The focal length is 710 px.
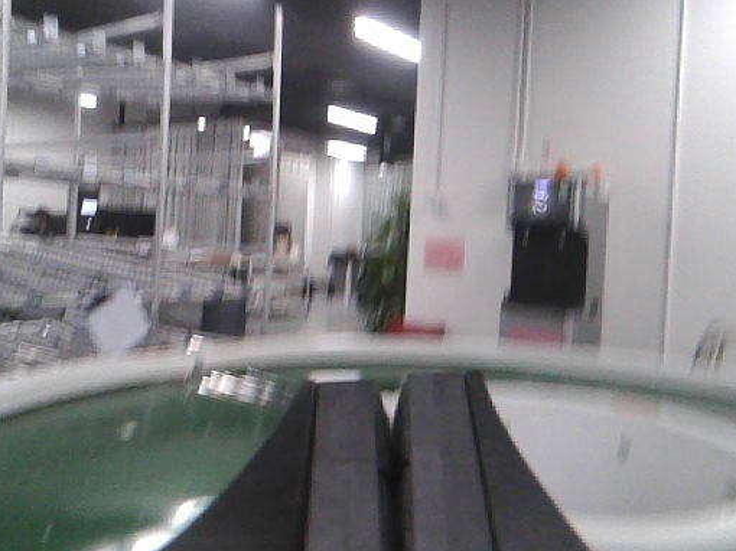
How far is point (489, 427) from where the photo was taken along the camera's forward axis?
0.338 feet

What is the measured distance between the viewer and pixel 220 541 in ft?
0.264

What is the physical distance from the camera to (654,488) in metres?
1.096

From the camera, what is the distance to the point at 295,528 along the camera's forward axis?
8.5 centimetres

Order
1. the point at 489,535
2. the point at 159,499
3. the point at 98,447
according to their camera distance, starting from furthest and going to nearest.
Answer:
the point at 98,447 → the point at 159,499 → the point at 489,535

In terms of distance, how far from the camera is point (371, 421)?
4.17 inches

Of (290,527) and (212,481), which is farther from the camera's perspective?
(212,481)

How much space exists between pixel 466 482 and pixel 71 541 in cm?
67.3

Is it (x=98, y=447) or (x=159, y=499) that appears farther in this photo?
(x=98, y=447)

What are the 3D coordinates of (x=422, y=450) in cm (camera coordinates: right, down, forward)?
(0.7, 2.4, 9.8)

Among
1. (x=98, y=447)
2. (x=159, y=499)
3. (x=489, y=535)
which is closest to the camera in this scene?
(x=489, y=535)

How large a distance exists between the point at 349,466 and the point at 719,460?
41.15 inches

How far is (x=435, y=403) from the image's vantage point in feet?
0.359

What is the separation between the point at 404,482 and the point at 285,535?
18 millimetres

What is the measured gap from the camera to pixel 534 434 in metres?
1.201

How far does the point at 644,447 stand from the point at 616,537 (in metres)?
0.517

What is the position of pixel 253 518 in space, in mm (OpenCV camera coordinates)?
(-13, 28, 84)

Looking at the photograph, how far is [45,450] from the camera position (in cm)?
91.2

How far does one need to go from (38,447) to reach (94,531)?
0.278 m

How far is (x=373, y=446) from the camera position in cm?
10.0

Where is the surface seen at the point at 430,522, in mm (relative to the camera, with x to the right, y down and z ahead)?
(7, 29, 85)

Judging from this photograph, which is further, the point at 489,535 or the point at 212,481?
the point at 212,481
